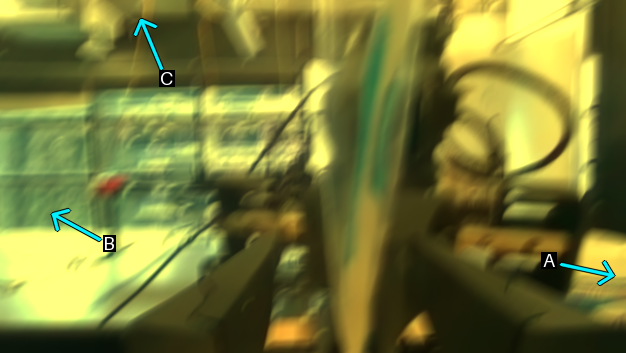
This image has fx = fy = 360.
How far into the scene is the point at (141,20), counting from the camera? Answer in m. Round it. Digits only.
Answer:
4.5
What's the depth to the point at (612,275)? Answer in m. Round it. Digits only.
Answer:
0.4
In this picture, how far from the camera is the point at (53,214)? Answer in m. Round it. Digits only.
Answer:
4.5
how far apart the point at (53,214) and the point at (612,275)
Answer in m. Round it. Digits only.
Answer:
5.5
